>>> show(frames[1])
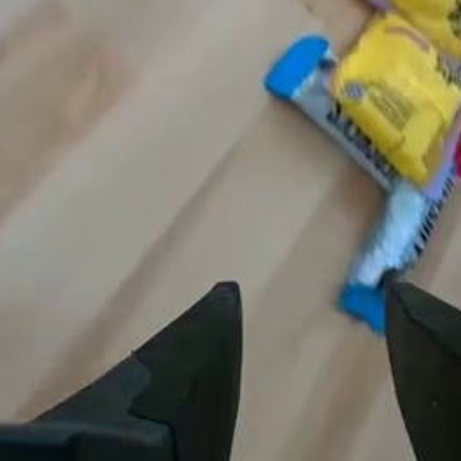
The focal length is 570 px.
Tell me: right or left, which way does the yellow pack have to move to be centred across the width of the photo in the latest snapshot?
left

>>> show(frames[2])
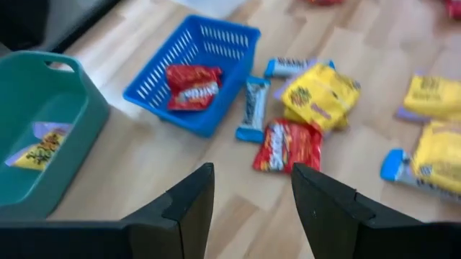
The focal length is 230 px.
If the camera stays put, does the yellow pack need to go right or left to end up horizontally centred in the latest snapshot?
left

